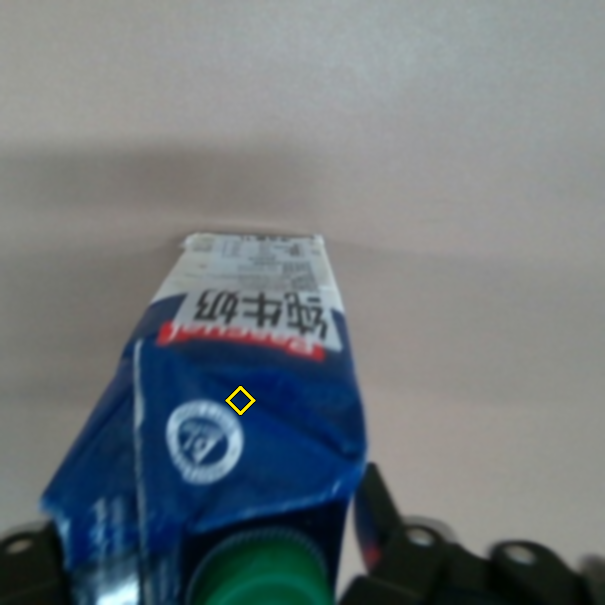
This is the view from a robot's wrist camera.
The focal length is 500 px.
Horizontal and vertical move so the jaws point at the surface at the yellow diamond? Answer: Right by 0.4 cm, up by 4.1 cm.
